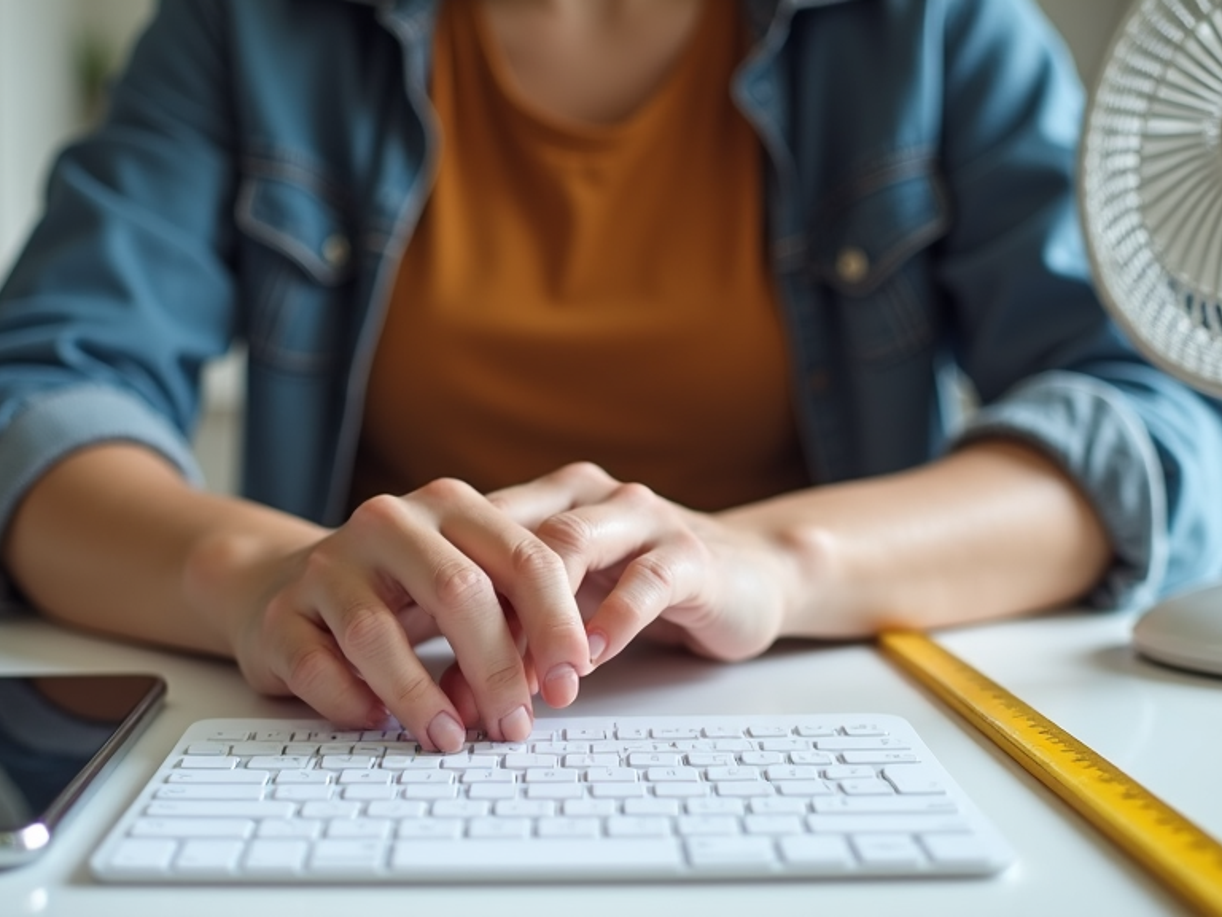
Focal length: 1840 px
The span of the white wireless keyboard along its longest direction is 11 inches.
